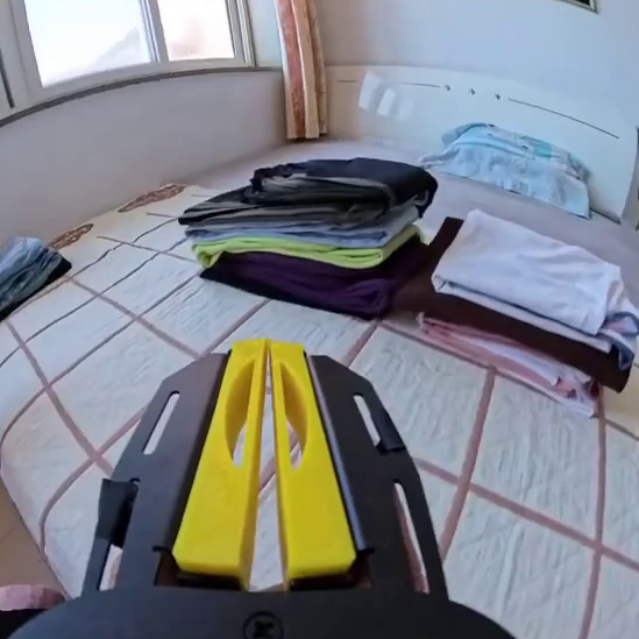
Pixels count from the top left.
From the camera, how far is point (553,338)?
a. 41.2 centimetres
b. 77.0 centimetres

a

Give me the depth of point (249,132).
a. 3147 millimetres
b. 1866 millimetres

b

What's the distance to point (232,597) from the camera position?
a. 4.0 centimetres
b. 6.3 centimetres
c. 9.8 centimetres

a

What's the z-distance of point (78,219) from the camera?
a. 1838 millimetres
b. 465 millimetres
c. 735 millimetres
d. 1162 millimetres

d

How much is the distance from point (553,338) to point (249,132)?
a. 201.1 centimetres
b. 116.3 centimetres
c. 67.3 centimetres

a

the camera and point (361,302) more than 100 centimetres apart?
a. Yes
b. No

b

